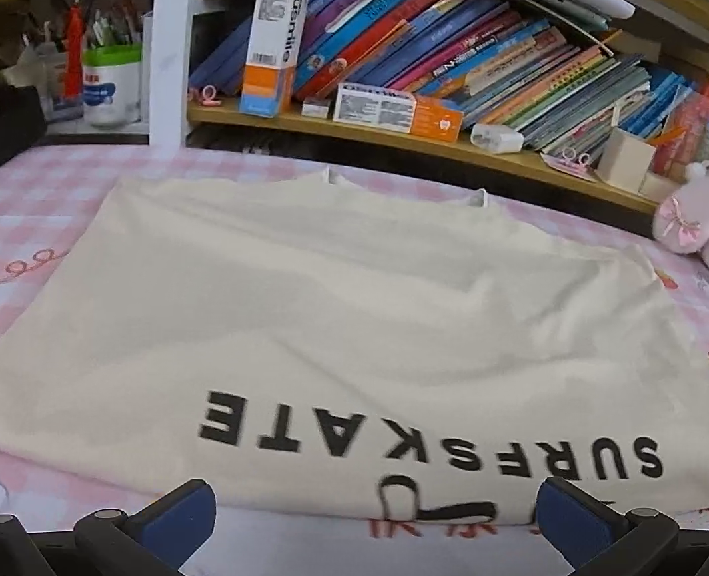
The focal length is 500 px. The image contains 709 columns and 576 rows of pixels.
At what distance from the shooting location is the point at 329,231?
0.389m

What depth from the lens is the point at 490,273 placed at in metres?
0.374

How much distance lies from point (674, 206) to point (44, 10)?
92.3cm

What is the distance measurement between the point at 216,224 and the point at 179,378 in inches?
6.26

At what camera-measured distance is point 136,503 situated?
184 mm

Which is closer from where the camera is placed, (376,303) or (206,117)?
(376,303)

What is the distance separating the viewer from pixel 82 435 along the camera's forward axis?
0.657 ft

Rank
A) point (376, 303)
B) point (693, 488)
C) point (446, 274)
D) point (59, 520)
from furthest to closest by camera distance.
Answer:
point (446, 274)
point (376, 303)
point (693, 488)
point (59, 520)

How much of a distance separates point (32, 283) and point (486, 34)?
525mm

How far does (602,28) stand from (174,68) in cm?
46.7

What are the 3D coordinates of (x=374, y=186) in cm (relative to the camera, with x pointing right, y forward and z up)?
(1.9, 50.2, 10.4)

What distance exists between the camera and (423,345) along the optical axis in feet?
0.986

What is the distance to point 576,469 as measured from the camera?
0.233 m

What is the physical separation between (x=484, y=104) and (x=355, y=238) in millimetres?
318

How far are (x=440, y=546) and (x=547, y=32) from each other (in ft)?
1.956

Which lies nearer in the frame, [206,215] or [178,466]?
[178,466]

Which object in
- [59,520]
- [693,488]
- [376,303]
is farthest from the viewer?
[376,303]

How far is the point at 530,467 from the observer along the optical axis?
0.752ft

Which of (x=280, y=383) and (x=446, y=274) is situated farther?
(x=446, y=274)

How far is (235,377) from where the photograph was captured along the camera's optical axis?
0.772ft

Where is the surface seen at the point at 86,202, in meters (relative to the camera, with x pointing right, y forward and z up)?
(-0.238, 0.395, 0.083)

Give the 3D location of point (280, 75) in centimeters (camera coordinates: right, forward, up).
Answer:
(-8.0, 49.4, 22.8)

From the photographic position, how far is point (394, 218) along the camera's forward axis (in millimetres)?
420
